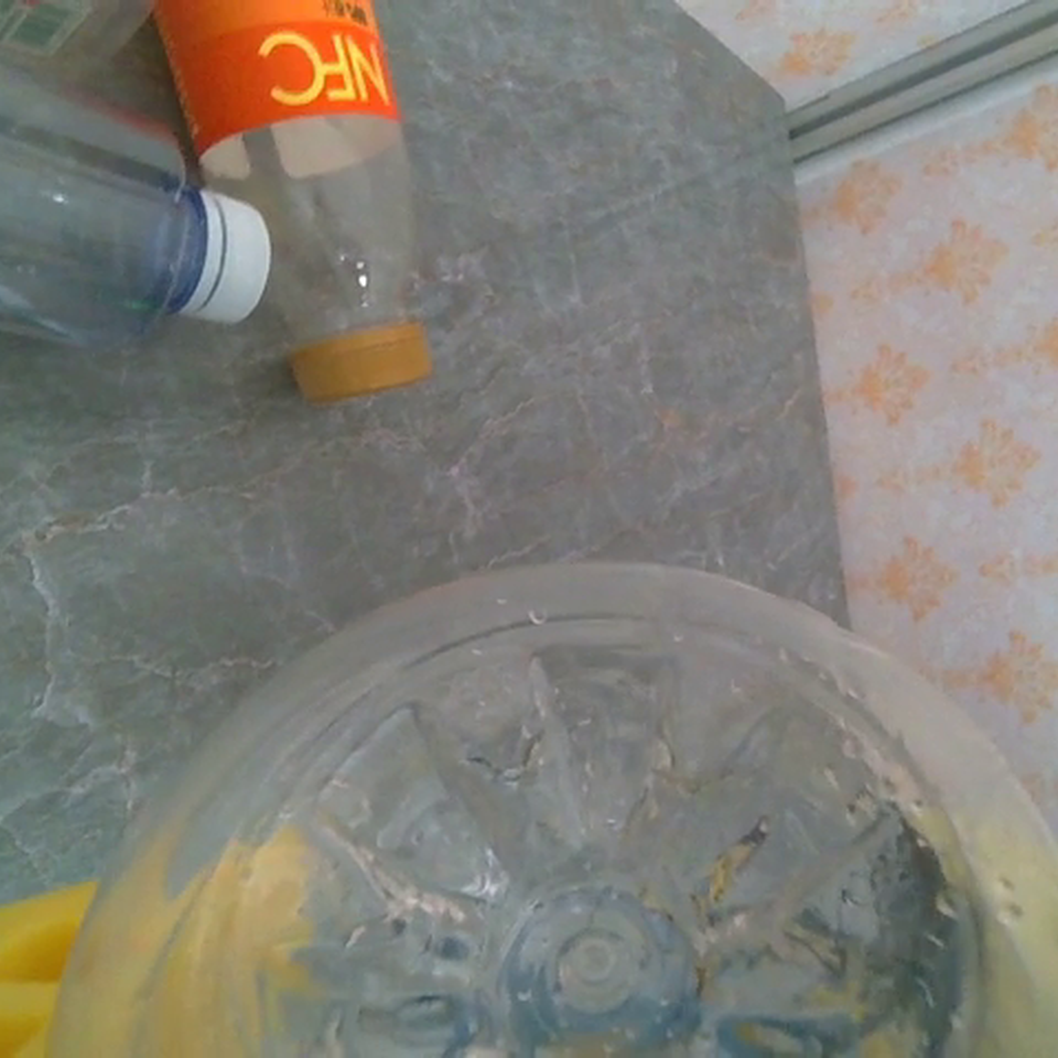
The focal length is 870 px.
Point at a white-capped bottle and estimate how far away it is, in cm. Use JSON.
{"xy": [45, 214], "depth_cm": 18.1}
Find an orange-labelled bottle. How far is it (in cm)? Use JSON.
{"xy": [285, 82], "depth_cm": 22.1}
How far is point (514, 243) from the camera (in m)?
0.37
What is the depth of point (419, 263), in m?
0.32
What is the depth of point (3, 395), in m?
0.21
